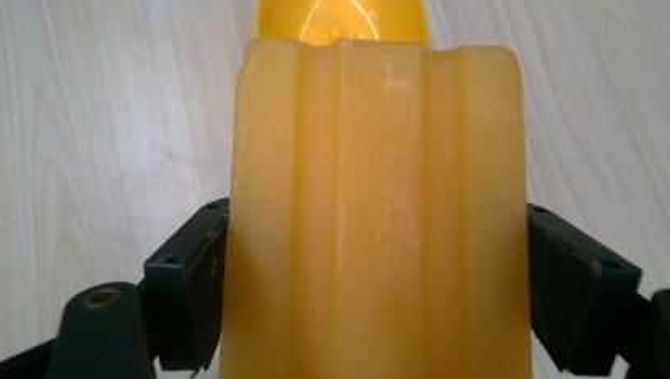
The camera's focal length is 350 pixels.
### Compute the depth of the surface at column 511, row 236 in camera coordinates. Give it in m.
~0.081 metres

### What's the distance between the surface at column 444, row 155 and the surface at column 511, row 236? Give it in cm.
~2.4 centimetres

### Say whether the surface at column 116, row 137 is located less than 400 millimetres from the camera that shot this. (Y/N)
Y

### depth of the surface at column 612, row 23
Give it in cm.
~22.7 centimetres

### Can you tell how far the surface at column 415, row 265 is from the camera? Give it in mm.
~79 millimetres

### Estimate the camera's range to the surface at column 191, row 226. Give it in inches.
~3.1 inches

